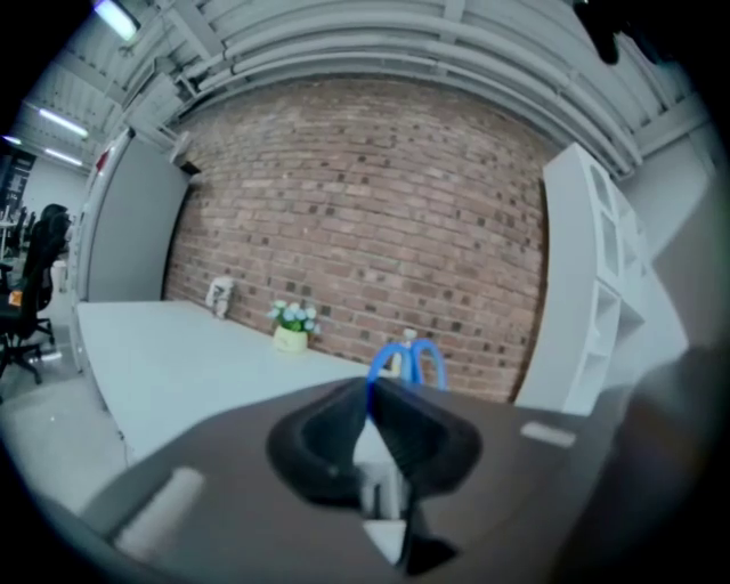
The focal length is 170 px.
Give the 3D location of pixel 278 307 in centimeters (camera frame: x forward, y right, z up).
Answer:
(57.7, -31.3, -5.2)

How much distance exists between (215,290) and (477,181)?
51.14 inches

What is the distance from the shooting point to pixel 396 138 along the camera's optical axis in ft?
2.189

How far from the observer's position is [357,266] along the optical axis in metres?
0.674

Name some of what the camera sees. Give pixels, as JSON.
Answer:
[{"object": "blue handles", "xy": [410, 358]}]

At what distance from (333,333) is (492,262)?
28.90 inches

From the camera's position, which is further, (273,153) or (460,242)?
(273,153)

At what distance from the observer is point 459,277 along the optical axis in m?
0.647

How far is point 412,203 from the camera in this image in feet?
2.169

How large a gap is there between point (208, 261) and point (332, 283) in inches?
28.73

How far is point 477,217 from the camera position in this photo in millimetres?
642

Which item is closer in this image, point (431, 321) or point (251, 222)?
point (431, 321)

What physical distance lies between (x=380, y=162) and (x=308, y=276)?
0.607 m

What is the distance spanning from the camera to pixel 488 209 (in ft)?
2.096

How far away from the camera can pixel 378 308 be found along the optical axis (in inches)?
26.28

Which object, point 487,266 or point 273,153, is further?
point 273,153

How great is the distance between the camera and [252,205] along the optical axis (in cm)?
71.1

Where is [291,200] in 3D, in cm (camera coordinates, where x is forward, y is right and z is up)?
(69.7, -34.2, 42.6)
